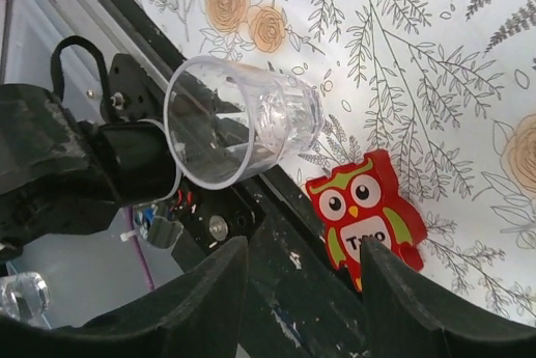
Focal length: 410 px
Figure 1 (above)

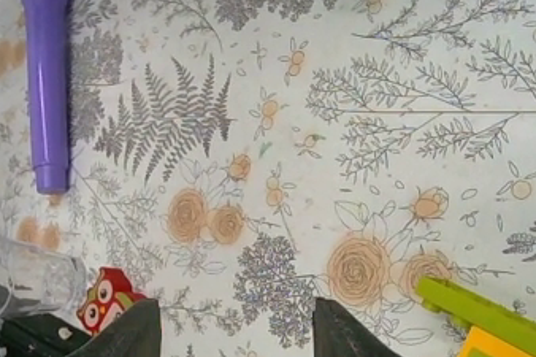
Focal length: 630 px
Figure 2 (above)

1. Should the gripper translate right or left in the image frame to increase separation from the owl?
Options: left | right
right
